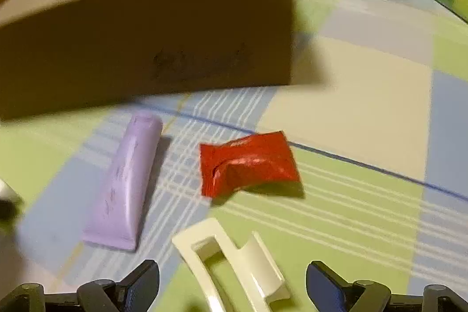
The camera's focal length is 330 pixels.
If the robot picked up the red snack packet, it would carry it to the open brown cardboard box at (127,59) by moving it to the left in the frame.
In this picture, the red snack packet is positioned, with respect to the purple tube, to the right.
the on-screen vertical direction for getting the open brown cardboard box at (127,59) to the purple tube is down
